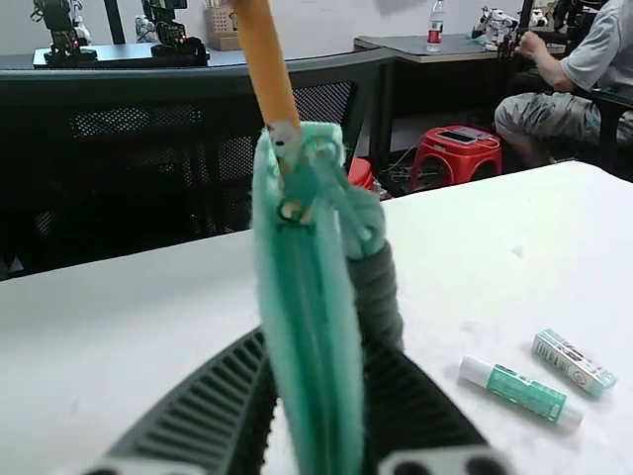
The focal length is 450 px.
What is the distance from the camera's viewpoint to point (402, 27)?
2.478 metres

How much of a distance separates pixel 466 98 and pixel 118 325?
7.558ft

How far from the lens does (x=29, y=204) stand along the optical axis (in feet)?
1.680

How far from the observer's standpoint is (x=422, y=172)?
200.0 centimetres

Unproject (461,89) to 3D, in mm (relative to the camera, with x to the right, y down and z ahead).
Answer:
(736, -773, 2294)

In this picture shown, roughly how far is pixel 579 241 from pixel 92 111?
0.551 meters

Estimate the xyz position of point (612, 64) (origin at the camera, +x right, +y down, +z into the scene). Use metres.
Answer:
(1.046, -0.623, 1.580)

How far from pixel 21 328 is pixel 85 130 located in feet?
0.669

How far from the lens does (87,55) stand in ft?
3.866

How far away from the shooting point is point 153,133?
0.494 m

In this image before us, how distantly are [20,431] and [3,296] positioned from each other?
184 mm

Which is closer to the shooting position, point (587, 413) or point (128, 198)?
point (587, 413)

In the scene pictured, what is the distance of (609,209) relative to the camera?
598mm

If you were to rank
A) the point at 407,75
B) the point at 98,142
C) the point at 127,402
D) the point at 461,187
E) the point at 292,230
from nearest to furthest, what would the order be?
the point at 292,230, the point at 127,402, the point at 98,142, the point at 461,187, the point at 407,75

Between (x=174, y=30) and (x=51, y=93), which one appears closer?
(x=51, y=93)

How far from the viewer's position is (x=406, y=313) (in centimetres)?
42.8

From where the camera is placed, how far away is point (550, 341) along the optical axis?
368 mm
